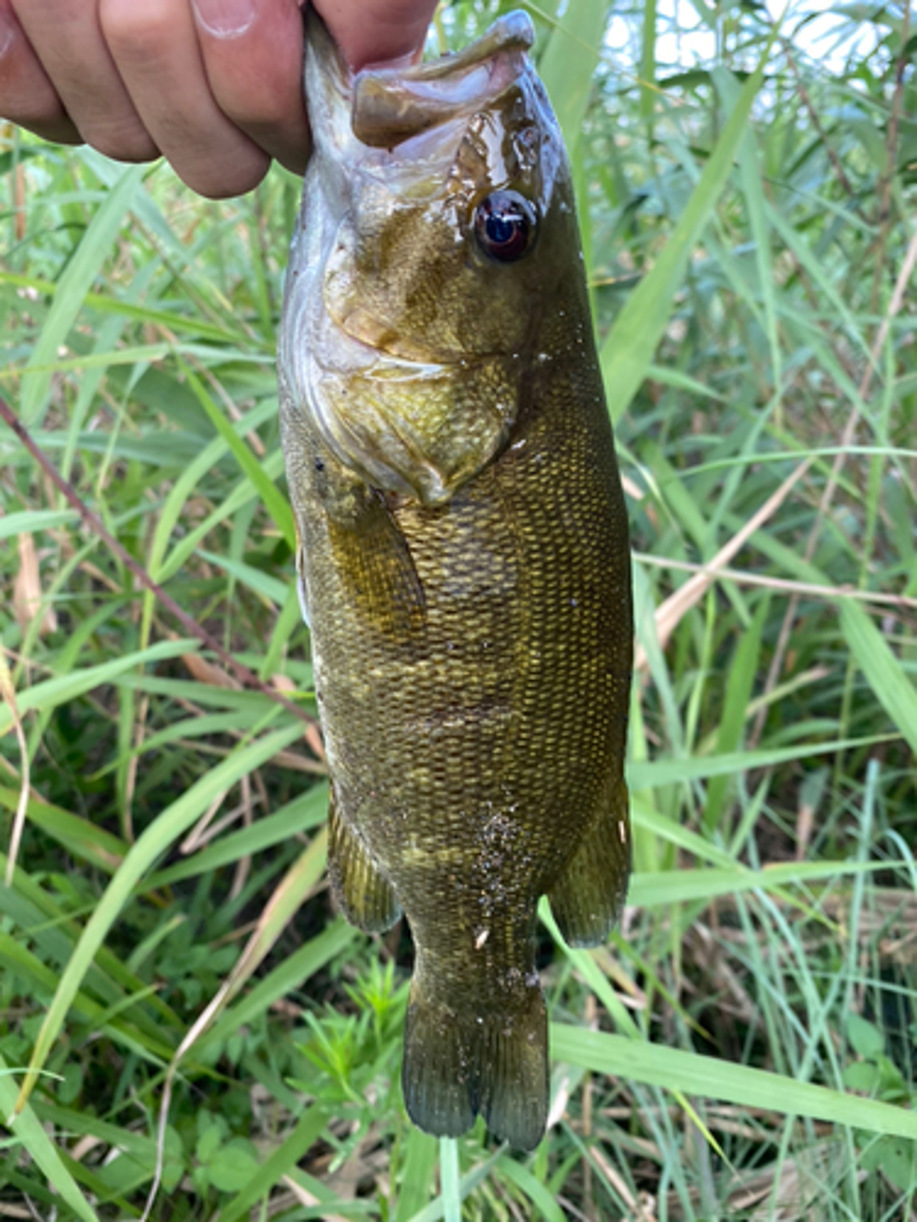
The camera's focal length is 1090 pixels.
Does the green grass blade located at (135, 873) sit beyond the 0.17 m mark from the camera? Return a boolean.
true

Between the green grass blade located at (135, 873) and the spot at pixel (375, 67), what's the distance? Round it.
0.27 m

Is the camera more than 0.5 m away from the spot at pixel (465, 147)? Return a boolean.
false

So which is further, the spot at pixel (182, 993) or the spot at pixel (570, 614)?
the spot at pixel (182, 993)

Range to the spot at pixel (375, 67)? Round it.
0.28 m

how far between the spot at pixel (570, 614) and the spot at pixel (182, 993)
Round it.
0.27 m

